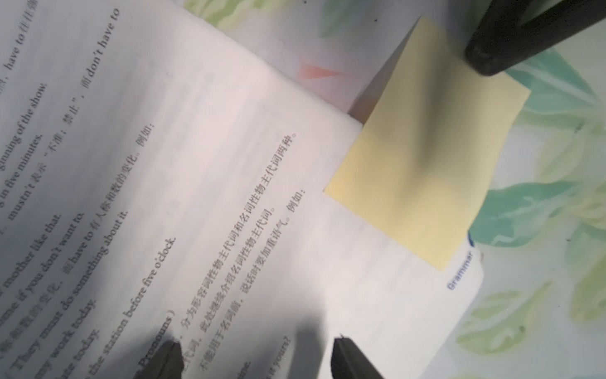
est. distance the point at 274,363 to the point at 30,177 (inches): 4.3
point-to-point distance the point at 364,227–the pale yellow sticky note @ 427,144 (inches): 1.5
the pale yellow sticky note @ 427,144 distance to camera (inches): 4.5
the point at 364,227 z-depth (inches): 4.3
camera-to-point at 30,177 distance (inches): 3.4
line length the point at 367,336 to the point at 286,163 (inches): 2.6
